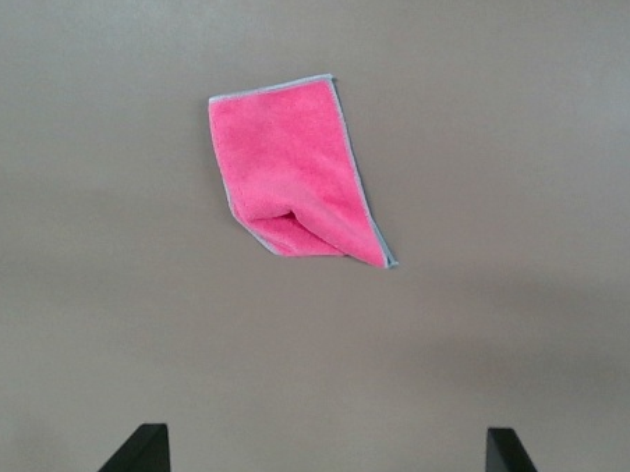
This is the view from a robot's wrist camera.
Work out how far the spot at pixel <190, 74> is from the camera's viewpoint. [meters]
0.570m
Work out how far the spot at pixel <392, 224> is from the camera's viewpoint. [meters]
0.584m
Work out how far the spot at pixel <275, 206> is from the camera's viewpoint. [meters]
0.579m
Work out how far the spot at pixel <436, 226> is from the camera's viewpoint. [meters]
0.579m
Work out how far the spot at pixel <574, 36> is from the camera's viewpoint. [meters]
0.524m
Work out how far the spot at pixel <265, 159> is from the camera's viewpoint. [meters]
0.570m
